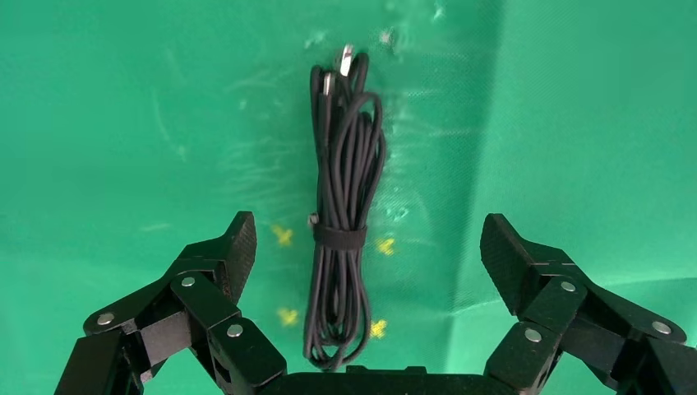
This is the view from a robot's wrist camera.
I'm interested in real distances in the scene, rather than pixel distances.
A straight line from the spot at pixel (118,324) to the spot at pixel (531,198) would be 0.198 m long.
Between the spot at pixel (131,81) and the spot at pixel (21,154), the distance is 0.093 m.
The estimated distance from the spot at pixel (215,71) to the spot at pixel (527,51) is 0.162 m.
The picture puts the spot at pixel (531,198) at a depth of 0.200 m.
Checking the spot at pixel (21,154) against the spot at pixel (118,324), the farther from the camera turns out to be the spot at pixel (21,154).
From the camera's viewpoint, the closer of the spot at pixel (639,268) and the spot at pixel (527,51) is the spot at pixel (527,51).
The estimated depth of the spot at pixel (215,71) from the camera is 0.194 m.
